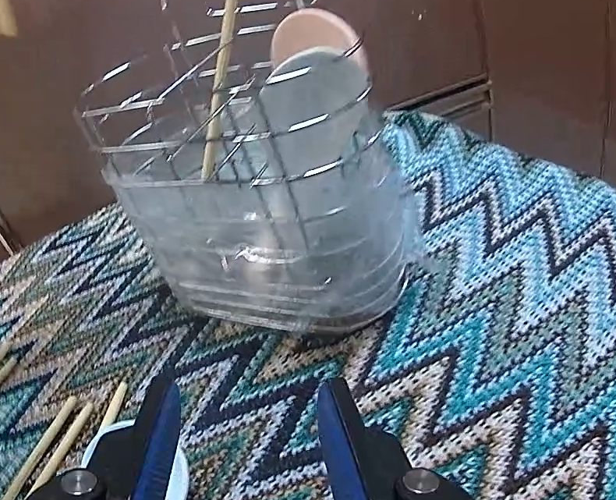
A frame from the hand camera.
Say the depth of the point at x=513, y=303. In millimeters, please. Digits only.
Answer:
222
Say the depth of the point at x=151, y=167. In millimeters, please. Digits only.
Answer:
201
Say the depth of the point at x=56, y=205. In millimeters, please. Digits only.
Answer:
406
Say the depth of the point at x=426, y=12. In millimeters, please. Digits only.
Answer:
460
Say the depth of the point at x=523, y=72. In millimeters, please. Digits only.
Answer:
557
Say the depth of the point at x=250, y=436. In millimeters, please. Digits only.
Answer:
198
